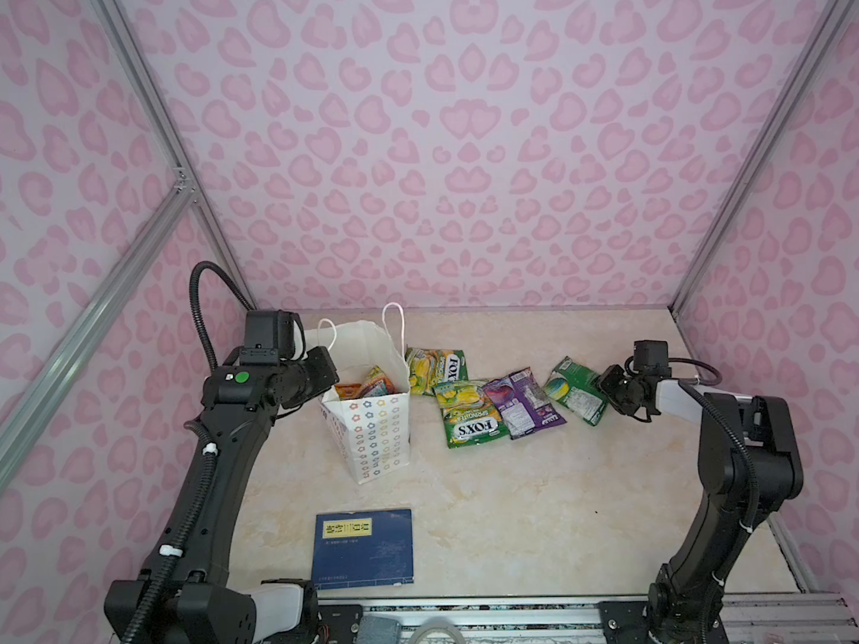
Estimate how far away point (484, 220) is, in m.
1.06
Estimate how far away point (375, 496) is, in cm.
89.8
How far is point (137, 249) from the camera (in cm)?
78.0
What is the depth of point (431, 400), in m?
1.04
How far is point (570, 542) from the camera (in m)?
0.85
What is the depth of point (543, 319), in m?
1.22
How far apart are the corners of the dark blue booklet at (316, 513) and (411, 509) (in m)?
0.18
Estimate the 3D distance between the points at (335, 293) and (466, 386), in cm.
46.7
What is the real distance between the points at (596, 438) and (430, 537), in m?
0.42
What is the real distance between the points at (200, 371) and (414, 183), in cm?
65.2
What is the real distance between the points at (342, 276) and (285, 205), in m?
0.23
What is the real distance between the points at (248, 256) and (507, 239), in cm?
65.2
